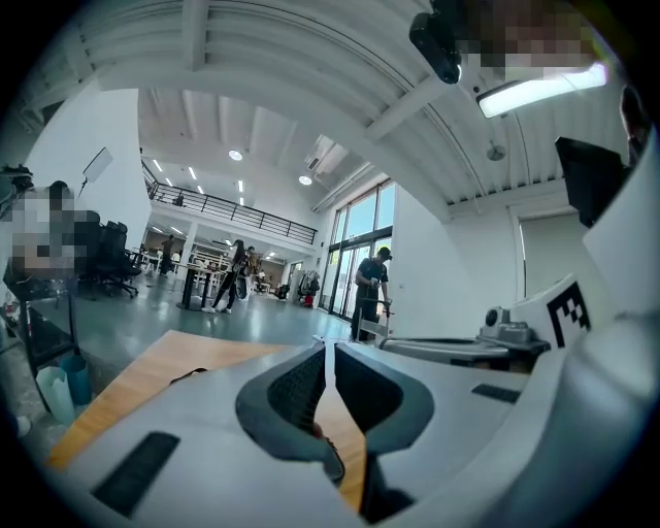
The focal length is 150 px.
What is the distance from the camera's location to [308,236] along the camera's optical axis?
22.679 feet

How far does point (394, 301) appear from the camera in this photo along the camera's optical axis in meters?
3.04

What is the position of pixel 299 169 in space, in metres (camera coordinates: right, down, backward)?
(-1.252, -4.172, -6.062)

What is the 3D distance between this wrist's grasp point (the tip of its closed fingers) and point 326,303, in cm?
583.6

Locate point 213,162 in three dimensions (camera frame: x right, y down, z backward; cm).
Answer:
(-480.3, -433.9, -492.5)

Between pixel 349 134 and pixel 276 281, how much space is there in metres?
7.04

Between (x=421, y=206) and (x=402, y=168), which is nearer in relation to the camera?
(x=402, y=168)

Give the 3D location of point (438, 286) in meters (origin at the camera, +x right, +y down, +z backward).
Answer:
(1.873, 0.352, -2.303)

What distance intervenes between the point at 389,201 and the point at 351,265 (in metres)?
2.33

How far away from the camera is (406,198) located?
3.26 metres

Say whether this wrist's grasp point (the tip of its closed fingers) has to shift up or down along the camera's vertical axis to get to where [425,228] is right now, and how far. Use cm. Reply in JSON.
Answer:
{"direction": "up", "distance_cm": 79.0}

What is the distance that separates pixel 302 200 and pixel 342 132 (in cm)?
594.8

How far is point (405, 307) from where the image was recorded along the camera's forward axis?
9.076 ft

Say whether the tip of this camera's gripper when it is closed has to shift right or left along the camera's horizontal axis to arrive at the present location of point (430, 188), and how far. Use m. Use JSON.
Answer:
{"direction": "right", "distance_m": 1.514}

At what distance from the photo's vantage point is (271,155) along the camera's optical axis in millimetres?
5369

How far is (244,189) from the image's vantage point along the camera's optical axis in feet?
19.23

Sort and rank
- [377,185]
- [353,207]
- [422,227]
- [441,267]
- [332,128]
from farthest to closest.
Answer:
[353,207], [377,185], [422,227], [441,267], [332,128]

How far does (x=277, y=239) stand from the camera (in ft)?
21.08

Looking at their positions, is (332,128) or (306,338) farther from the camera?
(306,338)

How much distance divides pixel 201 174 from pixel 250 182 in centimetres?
221.6

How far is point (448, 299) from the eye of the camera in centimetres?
210.3

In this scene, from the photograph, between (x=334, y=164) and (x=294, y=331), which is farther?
(x=334, y=164)

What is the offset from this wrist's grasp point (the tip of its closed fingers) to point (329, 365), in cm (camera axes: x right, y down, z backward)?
(-0.2, 52.8, -69.9)

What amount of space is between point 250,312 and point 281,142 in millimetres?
5835

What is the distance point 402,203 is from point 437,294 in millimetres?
2246

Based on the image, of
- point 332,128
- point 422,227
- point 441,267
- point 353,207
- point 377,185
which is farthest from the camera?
point 353,207

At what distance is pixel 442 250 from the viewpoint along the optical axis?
2.37m
